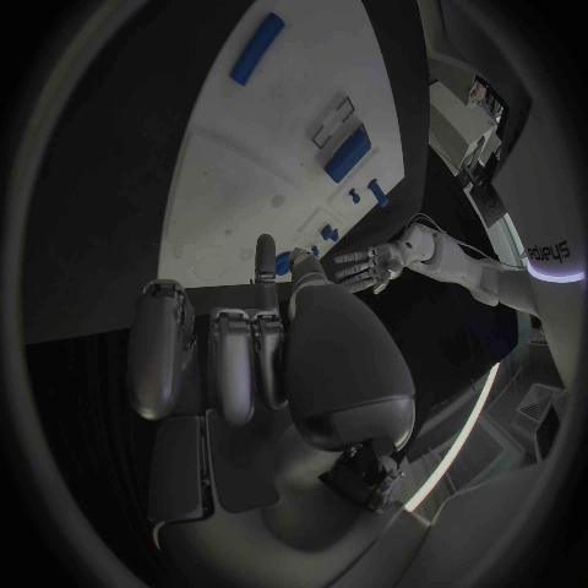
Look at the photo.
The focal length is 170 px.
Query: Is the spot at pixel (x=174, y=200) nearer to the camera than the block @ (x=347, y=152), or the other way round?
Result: the spot at pixel (x=174, y=200)
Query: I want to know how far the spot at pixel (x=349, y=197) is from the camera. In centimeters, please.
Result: 27.5 centimeters
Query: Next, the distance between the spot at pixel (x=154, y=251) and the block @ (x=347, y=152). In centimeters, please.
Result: 26.0 centimeters
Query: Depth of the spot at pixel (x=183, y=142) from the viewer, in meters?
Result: 0.103 meters
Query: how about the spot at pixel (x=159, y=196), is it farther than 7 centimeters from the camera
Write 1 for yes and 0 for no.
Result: 1
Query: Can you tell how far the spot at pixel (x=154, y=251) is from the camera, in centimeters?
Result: 16.8 centimeters
